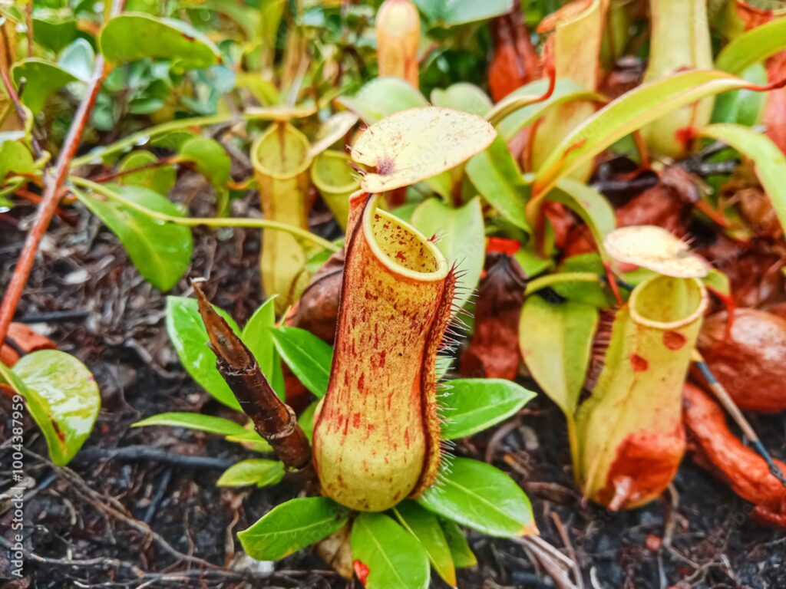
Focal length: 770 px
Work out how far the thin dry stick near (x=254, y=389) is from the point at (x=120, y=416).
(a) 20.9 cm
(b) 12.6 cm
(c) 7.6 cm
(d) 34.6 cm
b
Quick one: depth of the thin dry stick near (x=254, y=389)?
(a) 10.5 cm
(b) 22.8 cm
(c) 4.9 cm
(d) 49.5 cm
b
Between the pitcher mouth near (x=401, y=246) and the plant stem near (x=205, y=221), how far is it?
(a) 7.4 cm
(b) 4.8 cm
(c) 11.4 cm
c
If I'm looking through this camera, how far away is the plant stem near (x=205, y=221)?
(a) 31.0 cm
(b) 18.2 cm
a
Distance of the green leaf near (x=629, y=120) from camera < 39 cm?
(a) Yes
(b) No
a
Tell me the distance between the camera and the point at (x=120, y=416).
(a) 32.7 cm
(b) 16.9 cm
a
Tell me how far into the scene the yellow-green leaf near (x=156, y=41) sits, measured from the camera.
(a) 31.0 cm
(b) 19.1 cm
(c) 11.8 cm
a
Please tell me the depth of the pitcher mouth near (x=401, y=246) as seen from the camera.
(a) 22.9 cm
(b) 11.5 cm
a
